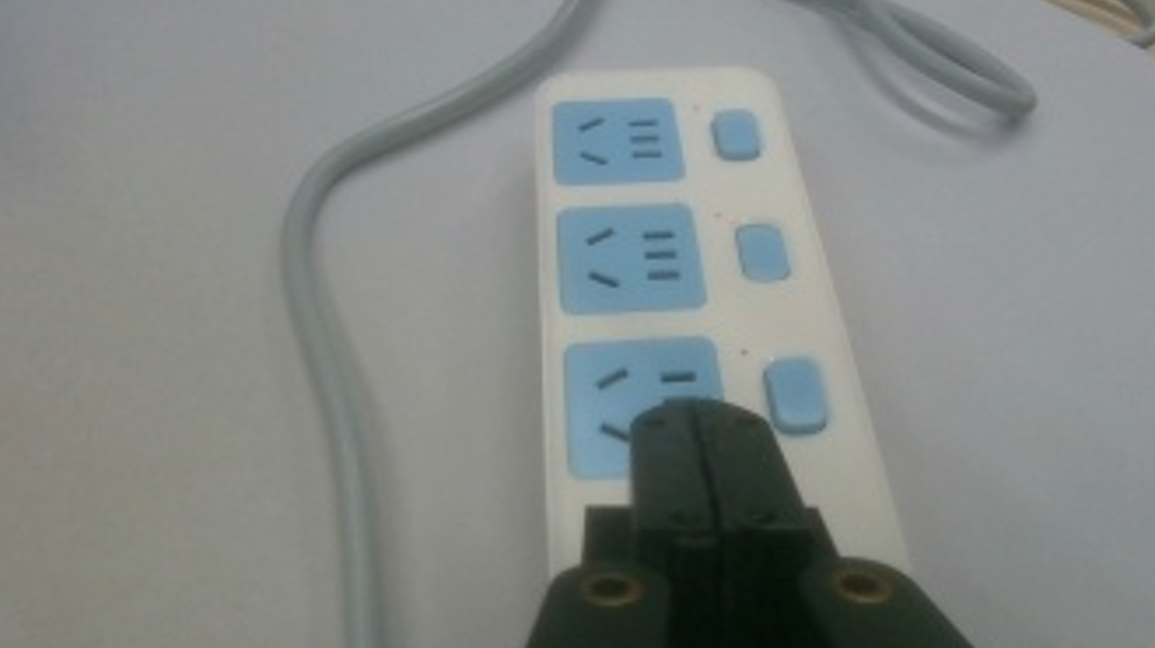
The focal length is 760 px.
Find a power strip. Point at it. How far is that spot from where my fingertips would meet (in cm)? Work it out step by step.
Where the fingertips would meet: at (684, 471), depth ≈ 11.2 cm
Power strip: at (691, 313), depth ≈ 17.6 cm
Forward = object depth - fingertip depth = 17.6 - 11.2 = 6.4 cm
Right of the fingertips ≈ 0.7 cm
Down from the fingertips ≈ -3.2 cm
Total distance = sqrt(forward^2 + right^2 + down^2) = sqrt(6.4^2 + 0.7^2 + (-3.2)^2) = 7.2 cm
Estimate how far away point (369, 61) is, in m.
0.27
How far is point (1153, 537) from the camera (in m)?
0.18
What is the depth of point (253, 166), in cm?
23.8
